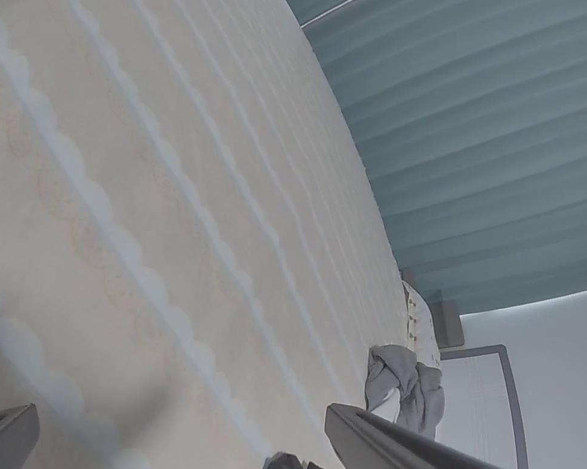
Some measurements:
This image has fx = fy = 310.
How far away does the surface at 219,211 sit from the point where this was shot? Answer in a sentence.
It's about 9.5 inches away.
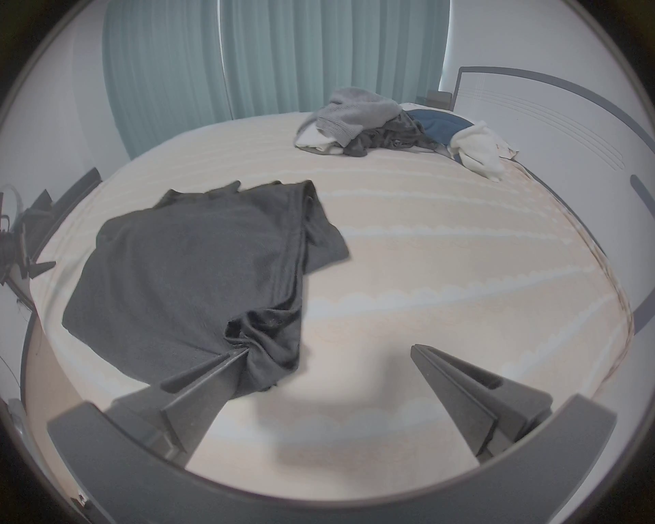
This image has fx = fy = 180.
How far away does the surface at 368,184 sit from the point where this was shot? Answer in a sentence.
It's about 9.4 inches away.
